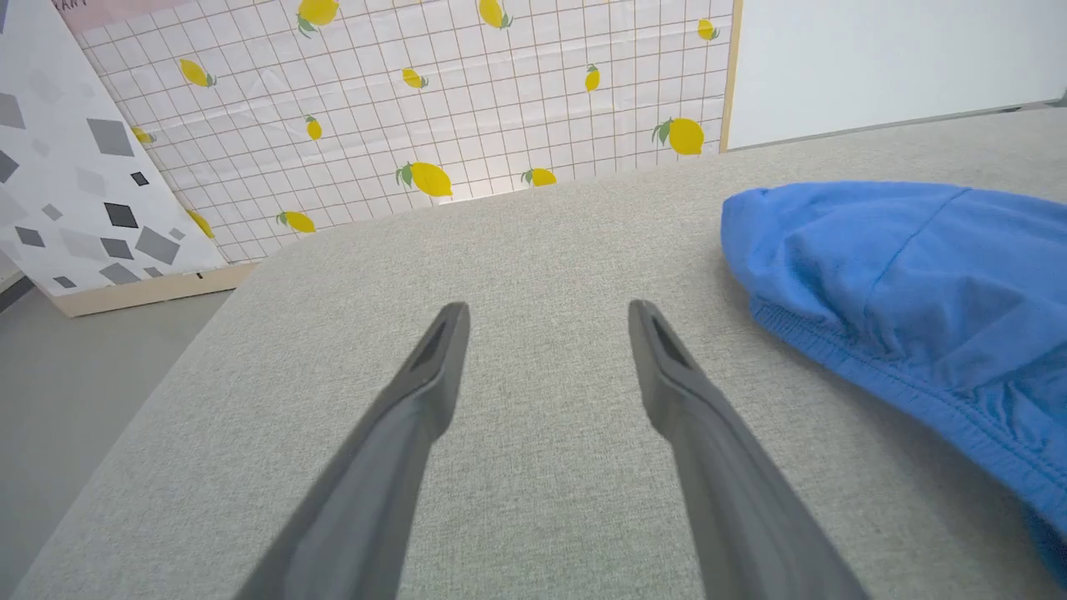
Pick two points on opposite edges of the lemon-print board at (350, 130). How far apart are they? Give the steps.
Physical size: about 125.6 cm
Opposite edges: (134, 130), (719, 130)
Size in pixels = 719 - 134 = 585 px
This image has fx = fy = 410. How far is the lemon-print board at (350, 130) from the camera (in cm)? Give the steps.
Depth = focal length * physical size / size in pixels = 410 * 125.6 / 585 = 88.0 cm
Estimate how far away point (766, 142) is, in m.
1.116
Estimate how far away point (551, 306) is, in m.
0.271
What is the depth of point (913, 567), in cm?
14.1
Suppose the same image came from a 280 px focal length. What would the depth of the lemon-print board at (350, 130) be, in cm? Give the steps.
Depth = focal length * physical size / size in pixels = 280 * 125.6 / 585 = 60.1 cm
